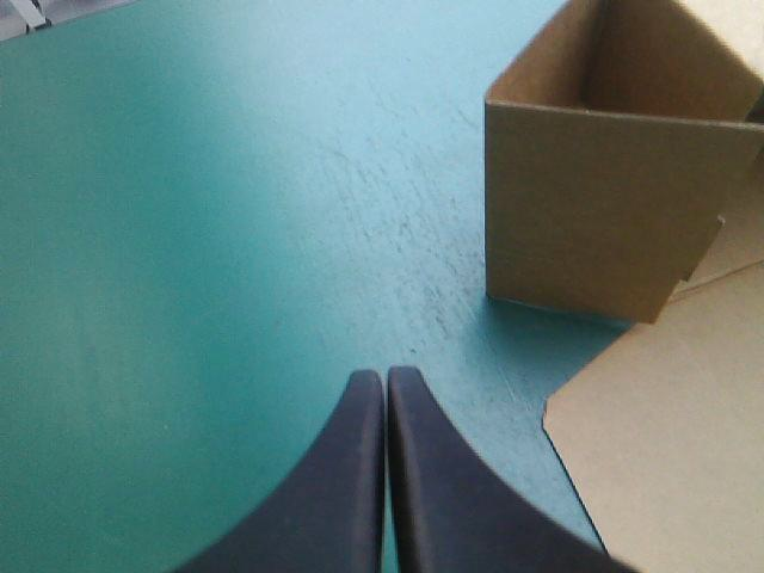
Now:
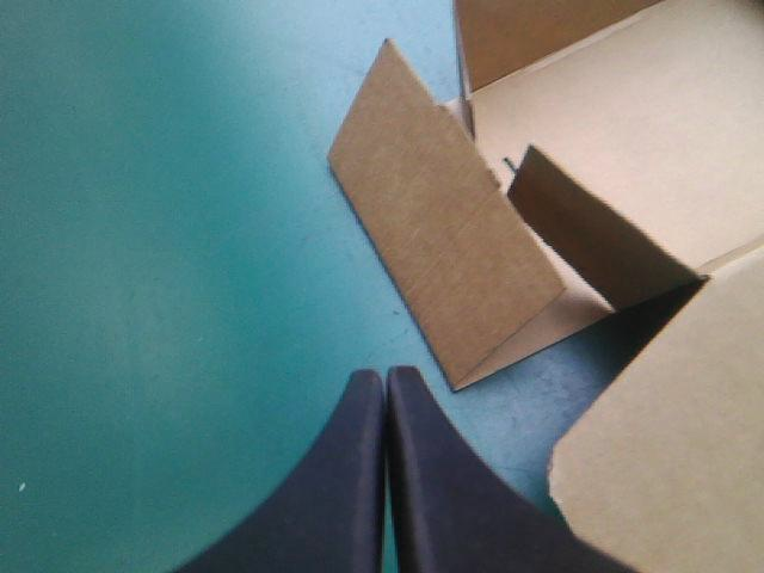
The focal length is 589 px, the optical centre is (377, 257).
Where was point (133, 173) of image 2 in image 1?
[107, 254]
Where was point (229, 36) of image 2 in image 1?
[207, 115]
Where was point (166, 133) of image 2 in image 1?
[142, 212]
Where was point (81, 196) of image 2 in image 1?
[53, 277]
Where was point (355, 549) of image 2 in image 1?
on the gripper
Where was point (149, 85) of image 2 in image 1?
[126, 162]
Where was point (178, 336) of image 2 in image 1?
[150, 427]
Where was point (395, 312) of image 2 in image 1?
hidden
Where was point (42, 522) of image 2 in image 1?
out of view
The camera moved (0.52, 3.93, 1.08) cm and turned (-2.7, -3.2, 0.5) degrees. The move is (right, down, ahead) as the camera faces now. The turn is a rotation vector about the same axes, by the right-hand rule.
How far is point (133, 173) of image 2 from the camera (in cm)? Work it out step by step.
Match in image 1: (107, 254)
Lens distortion: small
Without the rotation = (107, 254) rotated by (2.7, 3.2, -0.5) degrees = (145, 229)
Parallax in y = 229 − 173 = 56 px
Pixels from centre = 229 − 257 = -28 px
Depth = (focal length × move down − pixels from centre × move ahead) / parallax = (589 × 3.93 − (-28) × 1.08) / 56 = (2314.77 − (-30.24)) / 56 = 2345.01 / 56 = 41.9 cm
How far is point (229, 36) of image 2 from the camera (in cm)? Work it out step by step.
Match in image 1: (207, 115)
Lens distortion: small
Without the rotation = (207, 115) rotated by (2.7, 3.2, -0.5) degrees = (239, 89)
Parallax in y = 89 − 36 = 53 px
Pixels from centre = 89 − 257 = -168 px
Depth = (focal length × move down − pixels from centre × move ahead) / parallax = (589 × 3.93 − (-168) × 1.08) / 53 = (2314.77 − (-181.44)) / 53 = 2496.21 / 53 = 47.1 cm
